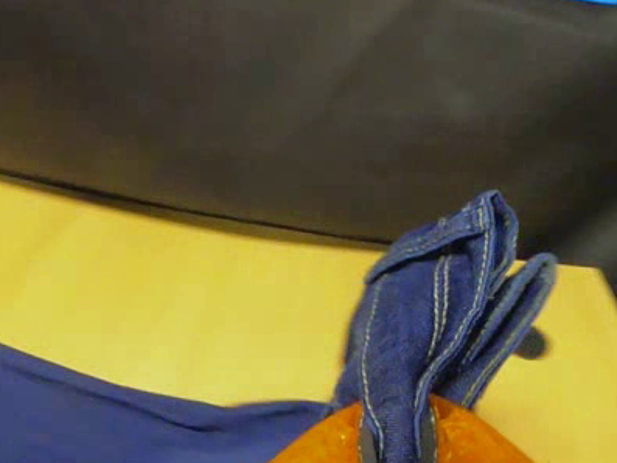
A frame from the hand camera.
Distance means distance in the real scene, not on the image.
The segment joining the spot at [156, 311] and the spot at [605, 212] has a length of 56.5 centimetres.
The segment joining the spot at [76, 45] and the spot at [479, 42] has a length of 41.2 centimetres.
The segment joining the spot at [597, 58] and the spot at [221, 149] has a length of 42.2 centimetres.
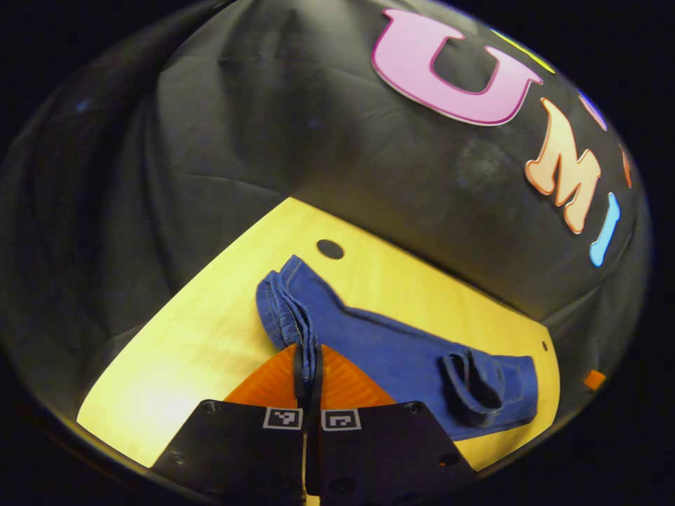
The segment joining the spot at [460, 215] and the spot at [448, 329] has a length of 24.2 centimetres.
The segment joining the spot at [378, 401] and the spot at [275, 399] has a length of 4.6 centimetres.
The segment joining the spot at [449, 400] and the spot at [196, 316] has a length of 30.1 centimetres.
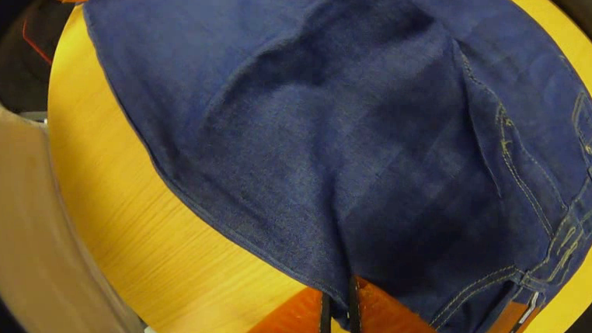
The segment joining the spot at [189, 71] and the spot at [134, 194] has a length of 10.8 centimetres.
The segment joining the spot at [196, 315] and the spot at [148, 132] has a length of 15.7 centimetres.
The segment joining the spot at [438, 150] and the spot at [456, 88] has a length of 5.2 centimetres.
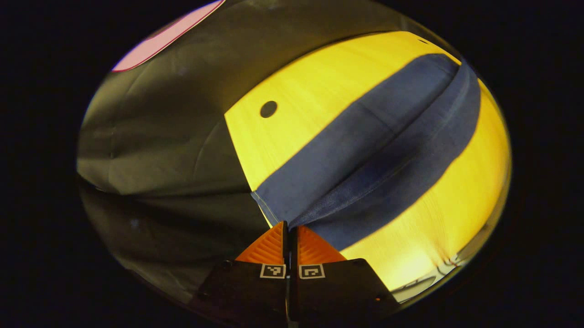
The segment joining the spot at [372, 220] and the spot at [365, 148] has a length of 11.7 centimetres.
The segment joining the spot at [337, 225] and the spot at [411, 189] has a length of 12.2 centimetres.
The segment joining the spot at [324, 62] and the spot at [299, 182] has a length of 30.7 centimetres.
